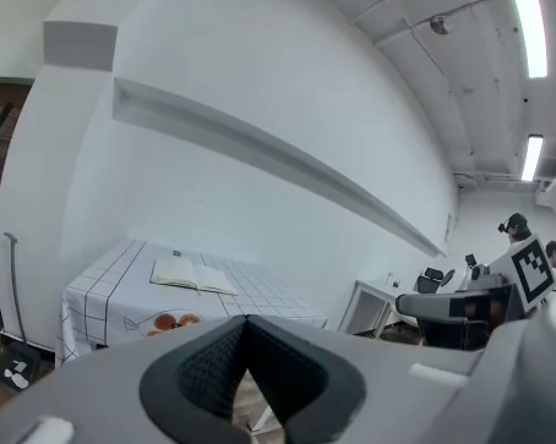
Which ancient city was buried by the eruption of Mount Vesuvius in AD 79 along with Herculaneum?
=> Pompeii
How far is the notebook at (192, 275) from me, looking through this camera (m)?
=> 0.58 m
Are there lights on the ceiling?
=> Yes, bright strip lights are lit on the ceiling.
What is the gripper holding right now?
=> Nothing that can be seen
I'd like to know the distance between the notebook at (192, 275) and the point at (360, 323). In m, please.
=> 2.22 m
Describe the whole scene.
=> This is a tilted, wide-angle view of a room with tall white walls, with a gripper's dark fingers at the bottom. A table with a white cloth patterned with dark lines stands against the wall, and an open book lies on it. On the right are a small white table, a black-and-white square marker and a person in the background.
